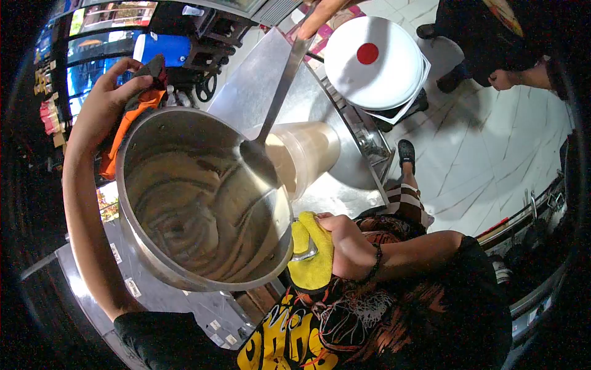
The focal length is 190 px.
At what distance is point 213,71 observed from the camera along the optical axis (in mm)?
1713

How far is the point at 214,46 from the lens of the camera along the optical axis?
1497 mm

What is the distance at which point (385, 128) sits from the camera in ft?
3.481

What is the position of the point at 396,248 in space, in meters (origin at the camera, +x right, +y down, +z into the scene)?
(0.136, 0.092, 0.207)

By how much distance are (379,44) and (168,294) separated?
4.789 ft

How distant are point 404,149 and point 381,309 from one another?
3.592ft

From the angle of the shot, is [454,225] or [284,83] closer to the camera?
[284,83]

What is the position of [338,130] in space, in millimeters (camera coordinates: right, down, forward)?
(122, -122, 475)

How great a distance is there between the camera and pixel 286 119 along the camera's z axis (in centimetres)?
54.4

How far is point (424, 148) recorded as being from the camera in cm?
95.9

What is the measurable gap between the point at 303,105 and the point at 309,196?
283 mm

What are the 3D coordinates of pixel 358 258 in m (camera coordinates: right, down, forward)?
(0.081, 0.100, 0.208)

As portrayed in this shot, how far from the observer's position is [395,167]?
43.25 inches

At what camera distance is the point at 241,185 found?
0.383m

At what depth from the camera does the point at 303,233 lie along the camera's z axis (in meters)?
0.260

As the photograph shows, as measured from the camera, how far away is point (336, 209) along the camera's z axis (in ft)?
1.802

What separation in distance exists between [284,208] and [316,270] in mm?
127

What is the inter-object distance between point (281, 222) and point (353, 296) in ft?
0.551

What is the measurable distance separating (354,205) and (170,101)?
2197mm
